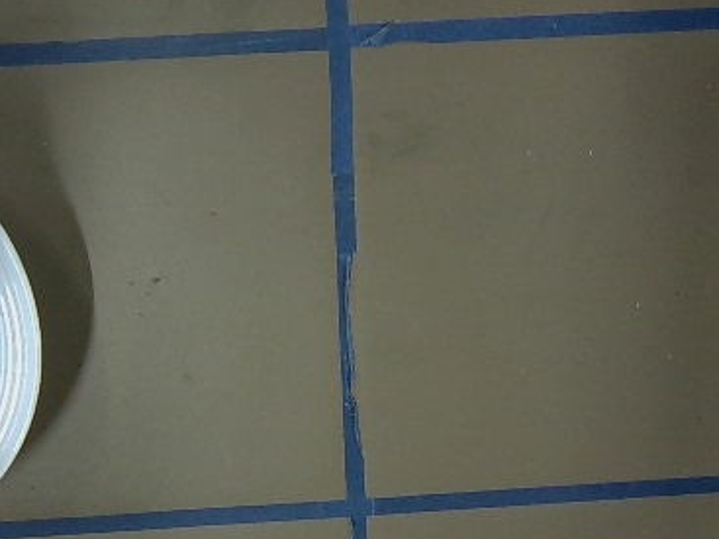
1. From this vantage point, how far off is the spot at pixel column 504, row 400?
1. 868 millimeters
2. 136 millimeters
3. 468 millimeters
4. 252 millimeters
3
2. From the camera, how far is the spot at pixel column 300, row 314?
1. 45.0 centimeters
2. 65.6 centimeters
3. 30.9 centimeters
1
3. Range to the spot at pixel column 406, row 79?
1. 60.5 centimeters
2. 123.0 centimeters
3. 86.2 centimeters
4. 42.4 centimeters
4
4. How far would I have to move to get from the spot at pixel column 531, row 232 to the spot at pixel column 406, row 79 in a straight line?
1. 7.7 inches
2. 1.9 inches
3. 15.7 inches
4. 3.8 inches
4
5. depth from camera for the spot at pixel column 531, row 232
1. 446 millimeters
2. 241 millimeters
1
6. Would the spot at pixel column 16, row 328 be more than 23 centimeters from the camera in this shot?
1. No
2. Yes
2
